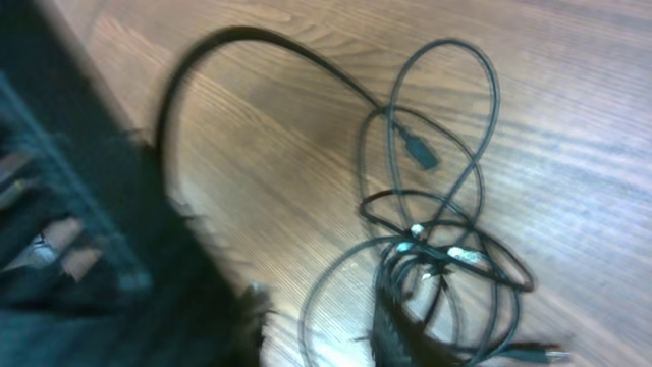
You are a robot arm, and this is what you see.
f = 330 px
camera range to the spot at (463, 333) - 0.28 meters
the spot at (390, 36) camera range - 0.35 meters
line length the spot at (463, 333) to the spot at (253, 184) - 0.27 meters
the spot at (302, 208) minus the spot at (602, 202) depth - 0.13 meters
the spot at (253, 184) range from camera - 0.41 meters
